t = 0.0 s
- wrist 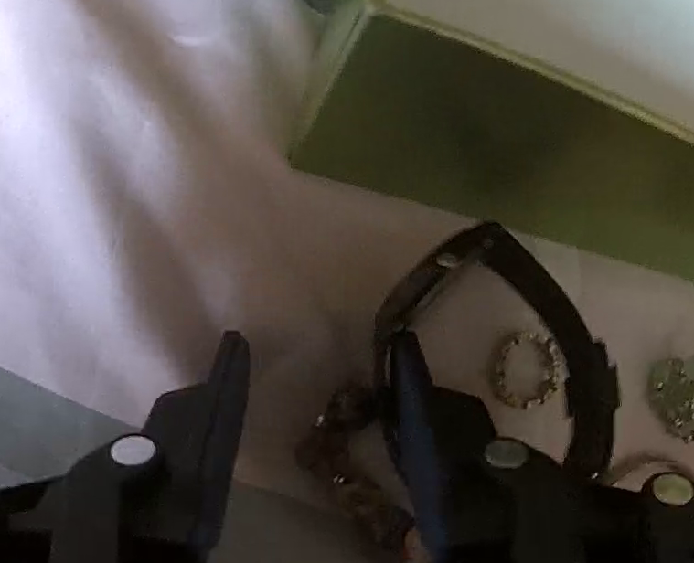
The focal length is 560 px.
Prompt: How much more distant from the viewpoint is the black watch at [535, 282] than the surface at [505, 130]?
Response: around 4.4 cm

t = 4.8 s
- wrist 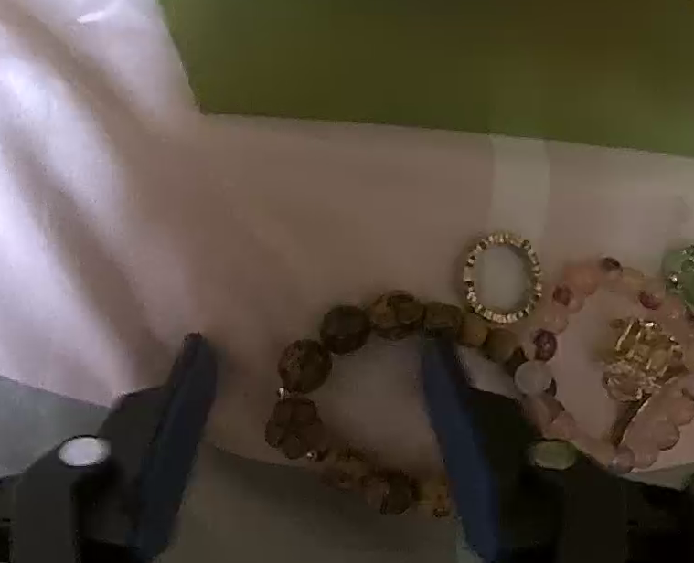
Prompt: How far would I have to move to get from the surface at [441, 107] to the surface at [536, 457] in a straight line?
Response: around 7.6 cm

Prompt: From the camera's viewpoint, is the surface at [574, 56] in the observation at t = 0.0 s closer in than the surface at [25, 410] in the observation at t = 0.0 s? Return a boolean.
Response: false

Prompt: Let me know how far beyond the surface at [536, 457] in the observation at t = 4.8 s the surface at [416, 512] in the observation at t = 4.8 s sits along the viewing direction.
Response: around 4.5 cm

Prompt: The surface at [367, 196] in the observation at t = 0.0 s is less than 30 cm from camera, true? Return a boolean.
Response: true

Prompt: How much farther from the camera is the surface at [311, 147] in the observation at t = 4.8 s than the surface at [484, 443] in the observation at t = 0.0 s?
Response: 4.4 cm

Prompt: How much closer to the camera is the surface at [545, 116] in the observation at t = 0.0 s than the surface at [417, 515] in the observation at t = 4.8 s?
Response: 3.8 cm

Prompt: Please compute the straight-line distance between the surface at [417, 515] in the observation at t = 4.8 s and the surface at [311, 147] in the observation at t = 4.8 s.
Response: around 9.1 cm

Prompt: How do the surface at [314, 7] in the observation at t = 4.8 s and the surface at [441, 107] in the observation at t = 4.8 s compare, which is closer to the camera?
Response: the surface at [314, 7] in the observation at t = 4.8 s

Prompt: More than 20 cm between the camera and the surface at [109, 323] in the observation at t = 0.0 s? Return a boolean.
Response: false

